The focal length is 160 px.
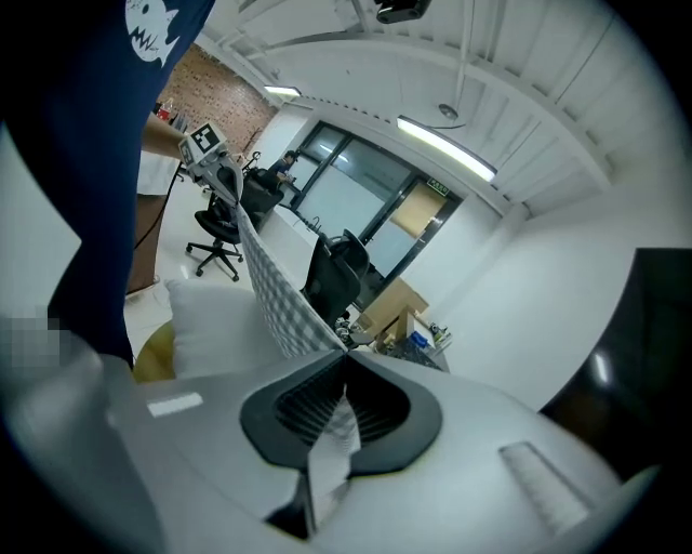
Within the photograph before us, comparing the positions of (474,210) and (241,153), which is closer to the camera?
(474,210)

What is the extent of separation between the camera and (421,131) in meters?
1.311

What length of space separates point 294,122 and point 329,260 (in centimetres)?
395.8

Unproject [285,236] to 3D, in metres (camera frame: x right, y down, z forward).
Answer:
(-0.998, -0.557, 2.517)

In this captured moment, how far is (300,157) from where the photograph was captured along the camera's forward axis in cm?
322.8

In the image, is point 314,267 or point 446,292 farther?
point 446,292

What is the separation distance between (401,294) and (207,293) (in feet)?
7.662

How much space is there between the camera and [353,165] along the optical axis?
286.7 centimetres

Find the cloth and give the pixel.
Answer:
(277, 298)

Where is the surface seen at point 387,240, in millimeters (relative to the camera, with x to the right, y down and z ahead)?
(689, -522, 2756)

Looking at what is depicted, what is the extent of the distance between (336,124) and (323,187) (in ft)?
4.826

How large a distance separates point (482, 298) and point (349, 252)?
5.197 feet

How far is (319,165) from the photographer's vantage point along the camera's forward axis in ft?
9.980

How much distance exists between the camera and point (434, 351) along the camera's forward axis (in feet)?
4.061

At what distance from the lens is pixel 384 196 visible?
2.705 meters

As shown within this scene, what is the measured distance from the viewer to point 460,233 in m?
2.037

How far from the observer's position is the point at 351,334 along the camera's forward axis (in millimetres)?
1002

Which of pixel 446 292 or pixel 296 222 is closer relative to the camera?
pixel 446 292
